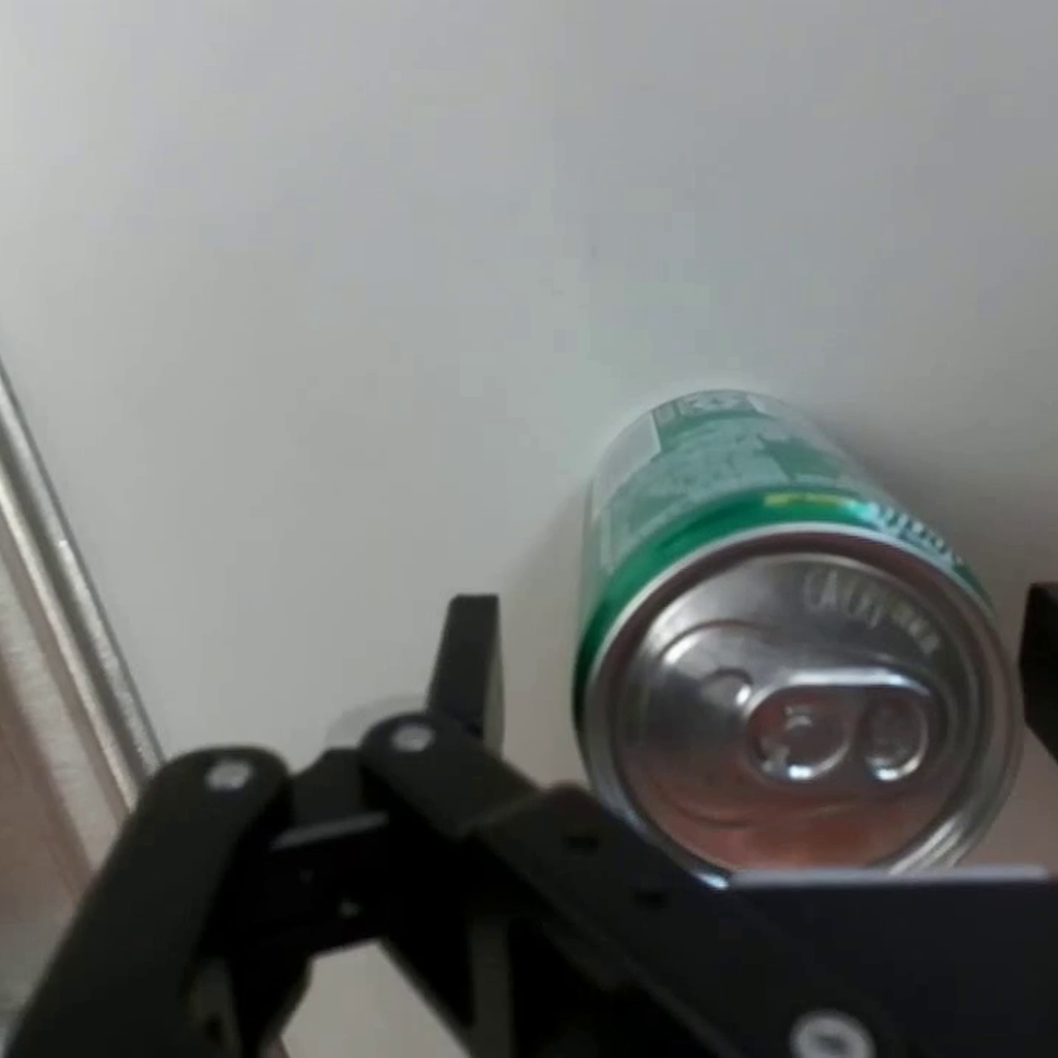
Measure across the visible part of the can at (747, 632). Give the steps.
Real span ≈ 5.6 cm
Edge pixels: (581, 640), (993, 621)
Apparent span = sqrt((993 - 581)^2 + (640 - 621)^2) = 412 px
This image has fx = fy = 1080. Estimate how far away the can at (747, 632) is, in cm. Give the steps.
Depth = focal length * real span / apparent span = 1080 * 5.6 / 412 = 14.7 cm
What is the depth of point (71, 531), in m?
0.235
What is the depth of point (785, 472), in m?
0.161
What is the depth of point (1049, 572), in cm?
23.1
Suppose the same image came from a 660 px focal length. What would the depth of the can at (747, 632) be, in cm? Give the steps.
Depth = focal length * real span / apparent span = 660 * 5.6 / 412 = 9.0 cm
